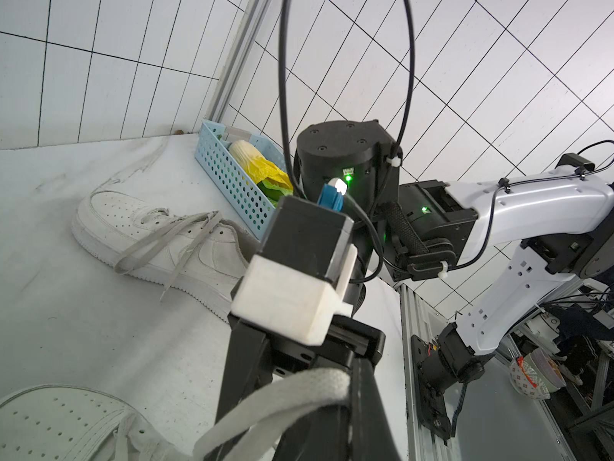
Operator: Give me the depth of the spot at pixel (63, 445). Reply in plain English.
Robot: Depth: 7.4 inches.
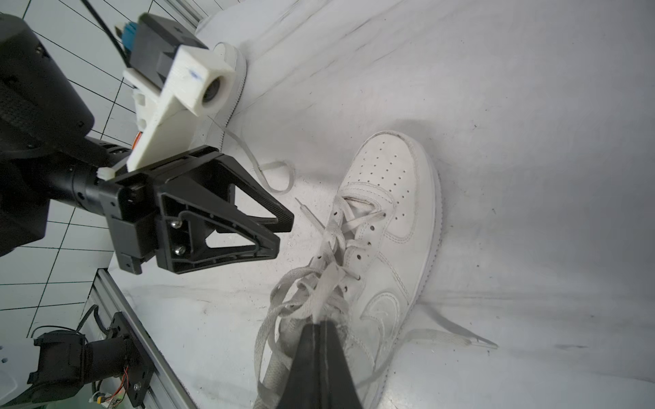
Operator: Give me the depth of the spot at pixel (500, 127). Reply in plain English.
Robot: Depth: 8.4 inches.
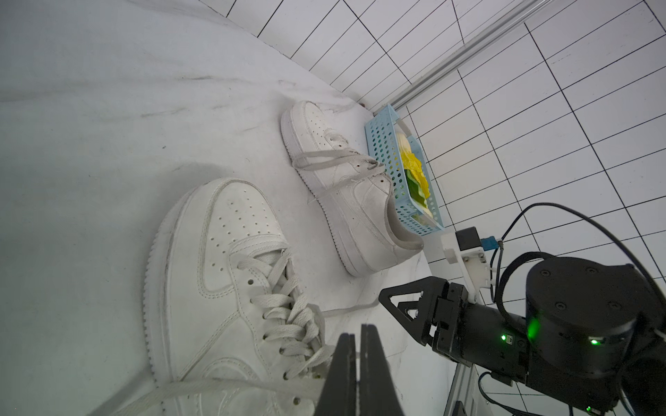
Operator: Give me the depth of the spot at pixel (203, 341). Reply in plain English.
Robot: Depth: 5.7 inches.
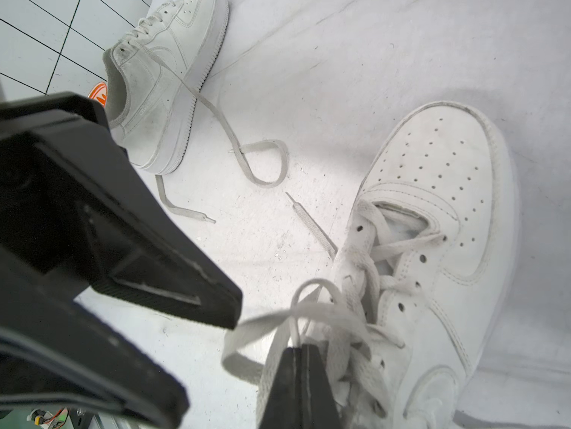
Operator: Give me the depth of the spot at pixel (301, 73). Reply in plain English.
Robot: Depth: 11.3 inches.
